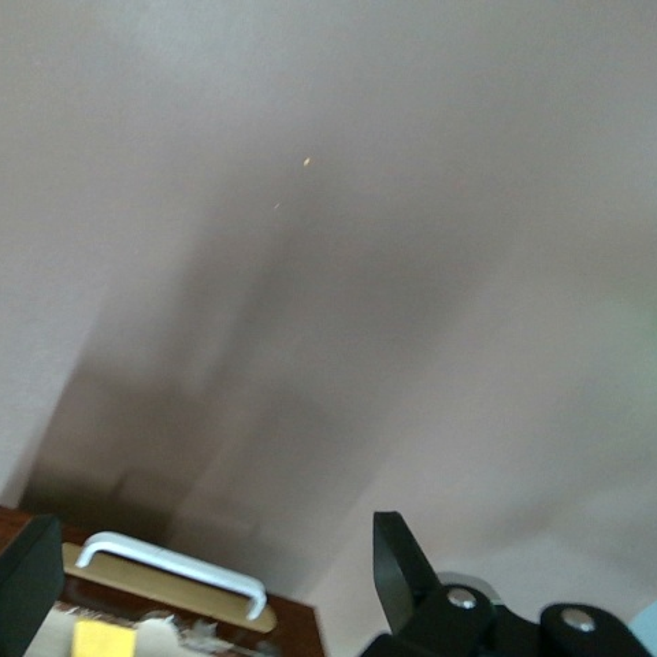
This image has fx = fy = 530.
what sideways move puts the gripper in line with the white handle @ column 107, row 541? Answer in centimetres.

Just about 10.6 cm left.

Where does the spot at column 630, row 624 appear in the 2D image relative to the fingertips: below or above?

In the 2D image, the spot at column 630, row 624 is below the fingertips.

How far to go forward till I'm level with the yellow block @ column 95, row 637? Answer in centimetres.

25.2 cm from the fingertips.

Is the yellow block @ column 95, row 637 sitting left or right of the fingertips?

Easy: left.

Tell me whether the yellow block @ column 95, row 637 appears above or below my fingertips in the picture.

In the picture, the yellow block @ column 95, row 637 is below the fingertips.

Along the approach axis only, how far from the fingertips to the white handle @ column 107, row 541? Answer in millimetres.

254 mm along the approach axis.

